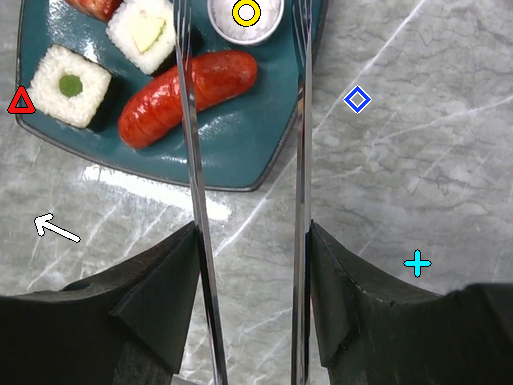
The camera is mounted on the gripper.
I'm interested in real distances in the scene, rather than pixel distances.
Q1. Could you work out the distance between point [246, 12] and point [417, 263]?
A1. 19.4 cm

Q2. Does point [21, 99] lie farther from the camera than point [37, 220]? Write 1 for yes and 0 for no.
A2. 0

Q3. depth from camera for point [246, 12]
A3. 18.5 cm

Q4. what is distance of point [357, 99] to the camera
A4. 20.7 cm

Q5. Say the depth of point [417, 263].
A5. 21.6 cm

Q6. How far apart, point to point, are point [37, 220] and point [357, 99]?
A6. 24.9 cm

